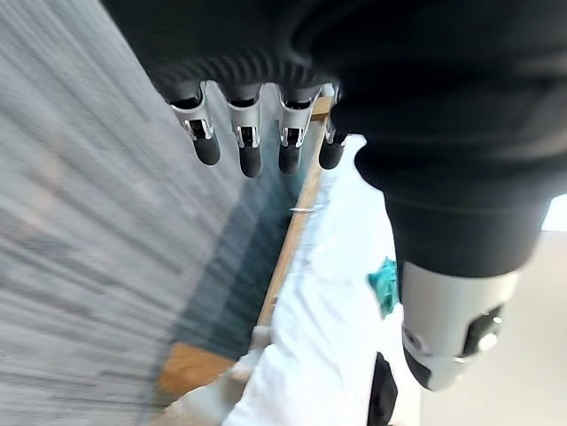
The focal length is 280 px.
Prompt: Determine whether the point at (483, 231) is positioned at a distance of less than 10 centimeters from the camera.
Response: yep

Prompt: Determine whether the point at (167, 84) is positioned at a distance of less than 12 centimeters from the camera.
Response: yep

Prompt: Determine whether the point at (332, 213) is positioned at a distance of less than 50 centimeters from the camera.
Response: nope

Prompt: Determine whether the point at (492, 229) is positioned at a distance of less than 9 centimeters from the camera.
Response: yep

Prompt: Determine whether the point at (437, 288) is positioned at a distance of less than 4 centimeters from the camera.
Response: nope

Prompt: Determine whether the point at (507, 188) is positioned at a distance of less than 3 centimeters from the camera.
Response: nope

